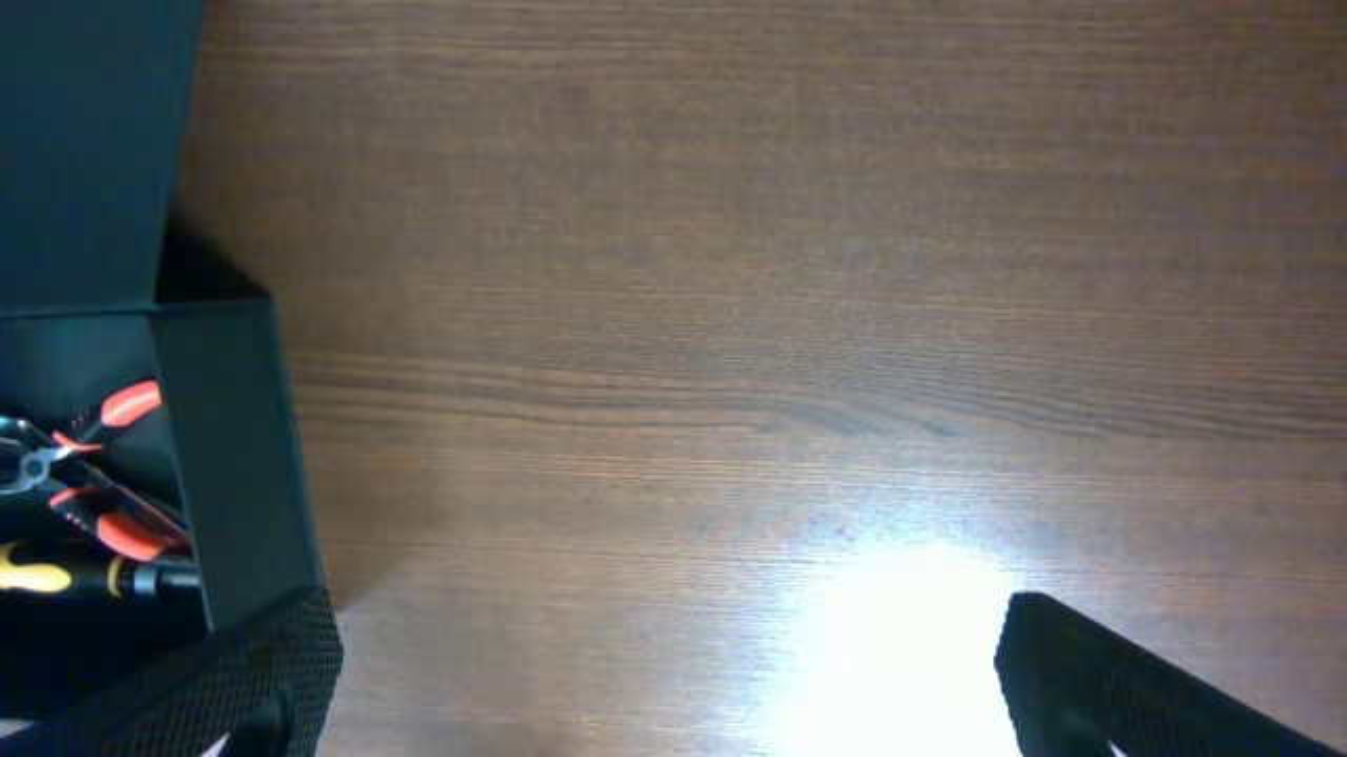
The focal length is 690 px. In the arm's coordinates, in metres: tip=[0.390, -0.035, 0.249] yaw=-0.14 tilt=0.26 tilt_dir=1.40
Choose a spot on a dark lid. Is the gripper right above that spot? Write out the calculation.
Dark lid: pixel (95, 55)
Spot straight below the gripper: (665, 359)
Offset right in the image: about -0.248 m
Offset up in the image: about 0.137 m
Image right, in the arm's axes = (cos(yaw), sin(yaw)) = (cos(-0.14), sin(-0.14)) = (0.990, -0.140)
Image up, in the arm's axes = (-sin(yaw), cos(yaw)) = (0.140, 0.990)
Move = offset right * image right + offset up * image up = -0.248 * (0.990, -0.140) + 0.137 * (0.140, 0.990) = (-0.226, 0.170) m
Target = tip + move = (0.390, -0.035) + (-0.226, 0.170) = (0.164, 0.135) m
Distance to move = sqrt((-0.226)^2 + 0.170^2) = 0.283 m
Lined up (within 0.02 m)? 0.283 >= 0.02, so no
